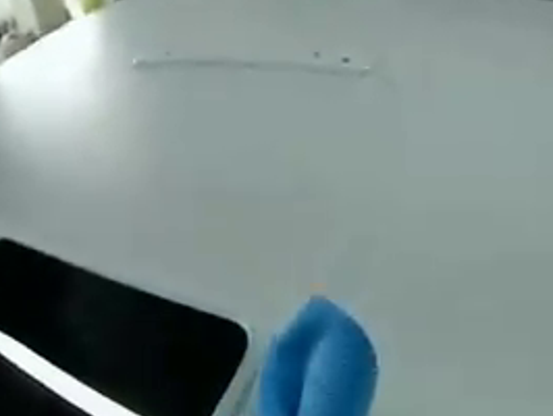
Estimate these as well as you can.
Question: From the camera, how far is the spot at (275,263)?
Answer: The depth is 23 centimetres.

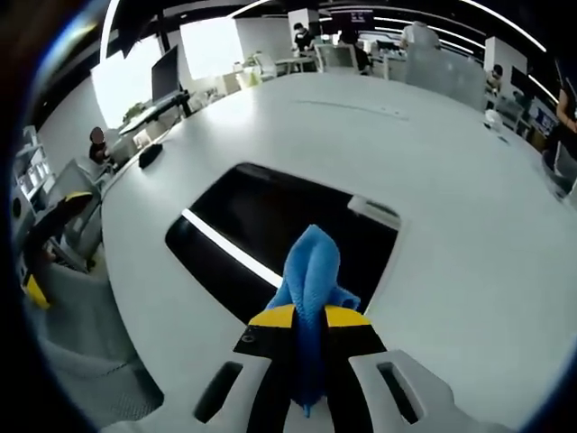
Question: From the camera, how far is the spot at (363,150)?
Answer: The depth is 25 centimetres.

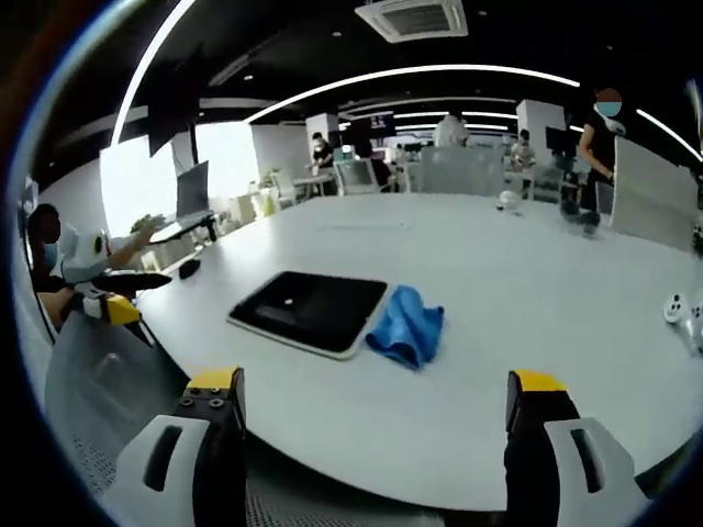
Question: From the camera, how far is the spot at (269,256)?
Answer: The depth is 55 centimetres.

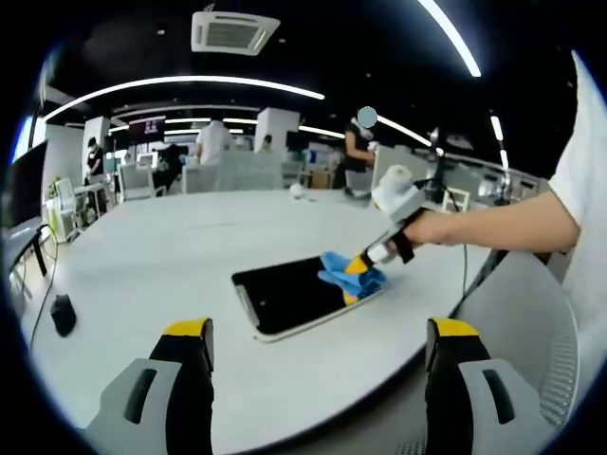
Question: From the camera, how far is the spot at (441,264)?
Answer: The depth is 45 centimetres.

